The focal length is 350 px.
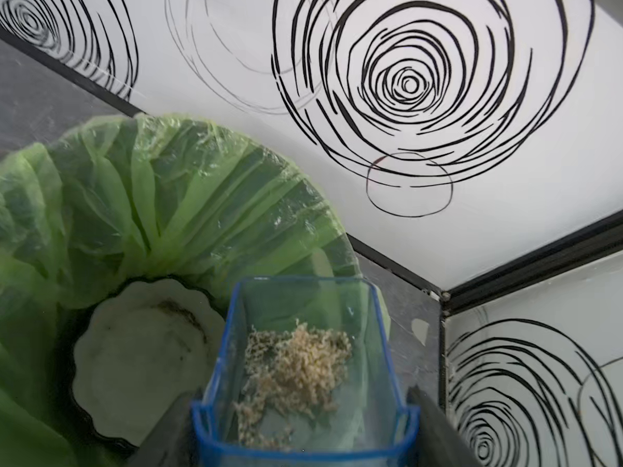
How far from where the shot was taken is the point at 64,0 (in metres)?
0.412

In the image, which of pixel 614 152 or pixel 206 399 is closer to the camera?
pixel 206 399

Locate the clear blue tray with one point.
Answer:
(301, 466)

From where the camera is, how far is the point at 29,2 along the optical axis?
0.426m

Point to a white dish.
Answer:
(143, 363)

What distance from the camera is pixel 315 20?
0.362 metres

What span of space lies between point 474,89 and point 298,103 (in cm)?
20.6

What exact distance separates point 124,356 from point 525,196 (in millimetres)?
495

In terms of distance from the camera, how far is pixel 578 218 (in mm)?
457

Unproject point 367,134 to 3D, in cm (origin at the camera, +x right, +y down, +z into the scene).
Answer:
(7.2, -12.2, 45.0)

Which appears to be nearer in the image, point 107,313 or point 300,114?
point 107,313

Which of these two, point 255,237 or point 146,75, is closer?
point 255,237

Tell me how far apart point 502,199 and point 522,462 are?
11.75 inches

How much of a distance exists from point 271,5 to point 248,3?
0.027 metres

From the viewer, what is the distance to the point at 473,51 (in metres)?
0.346

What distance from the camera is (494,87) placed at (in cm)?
36.7

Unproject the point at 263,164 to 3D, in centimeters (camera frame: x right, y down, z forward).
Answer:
(-3.3, -4.4, 22.9)

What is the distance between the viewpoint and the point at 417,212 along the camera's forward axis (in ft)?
1.721

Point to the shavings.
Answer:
(297, 370)

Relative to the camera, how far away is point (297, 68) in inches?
16.04
